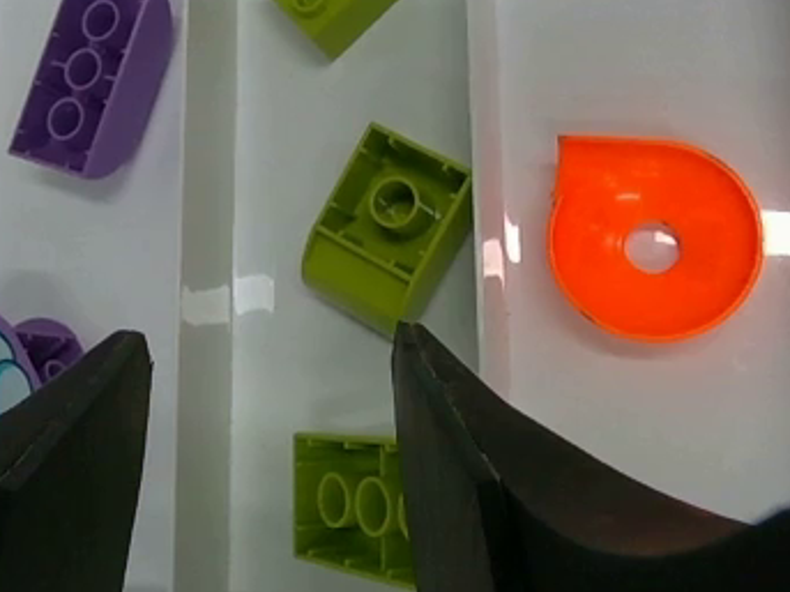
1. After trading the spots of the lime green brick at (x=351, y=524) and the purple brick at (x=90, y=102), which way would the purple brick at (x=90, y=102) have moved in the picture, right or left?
right
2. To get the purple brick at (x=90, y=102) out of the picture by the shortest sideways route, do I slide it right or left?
left
